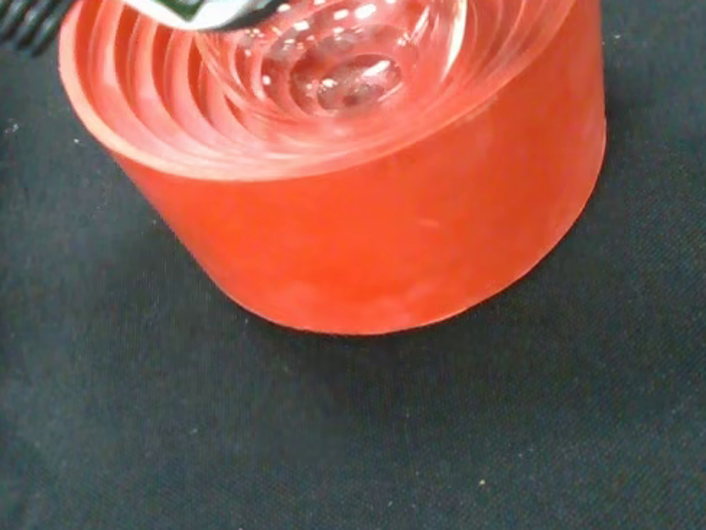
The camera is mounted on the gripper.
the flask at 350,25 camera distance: 15.7 centimetres.
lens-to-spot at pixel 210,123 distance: 16.0 centimetres.
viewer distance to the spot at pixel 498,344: 16.2 centimetres.
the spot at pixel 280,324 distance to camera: 17.5 centimetres.
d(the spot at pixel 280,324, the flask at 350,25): 5.9 centimetres.
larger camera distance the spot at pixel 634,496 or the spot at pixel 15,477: The spot at pixel 15,477.
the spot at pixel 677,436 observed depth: 14.6 centimetres.
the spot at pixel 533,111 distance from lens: 13.6 centimetres.
